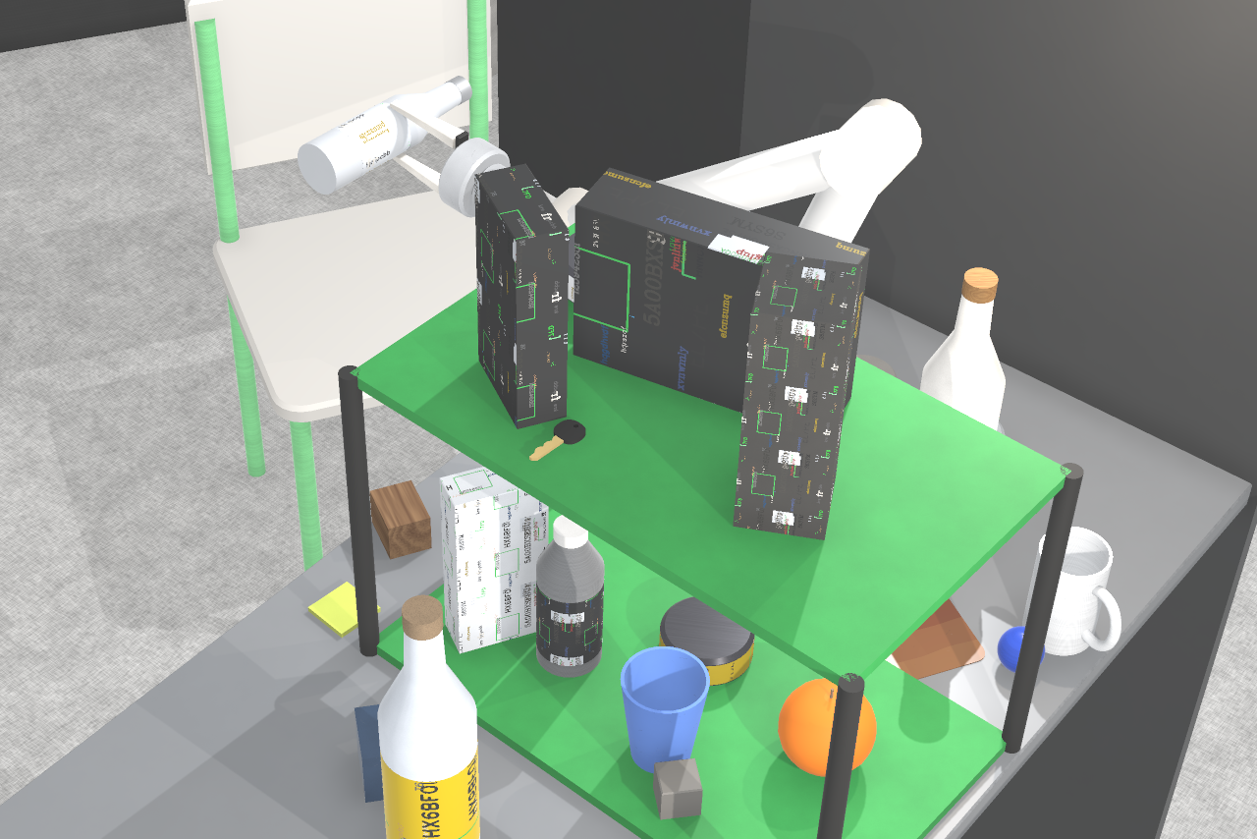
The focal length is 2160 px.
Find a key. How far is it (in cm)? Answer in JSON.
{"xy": [561, 436], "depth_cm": 168.4}
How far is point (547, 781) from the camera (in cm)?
185.0
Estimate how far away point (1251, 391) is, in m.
2.098
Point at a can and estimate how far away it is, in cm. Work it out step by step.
Pixel: (708, 639)
Edge pixels: (663, 616), (747, 669)
Size in pixels = sqrt((747 - 663)^2 + (669 - 616)^2) = 99 px
Physical size ≈ 8.9 cm
Depth = focal length * physical size / size in pixels = 2160 * 8.9 / 99 = 194.2 cm
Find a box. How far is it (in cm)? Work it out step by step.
Pixel: (489, 557)
Edge pixels: (443, 561), (538, 557)
Size in pixels = sqrt((538 - 443)^2 + (561 - 557)^2) = 95 px
Physical size ≈ 8.3 cm
Depth = focal length * physical size / size in pixels = 2160 * 8.3 / 95 = 188.7 cm
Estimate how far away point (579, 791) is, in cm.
183.5
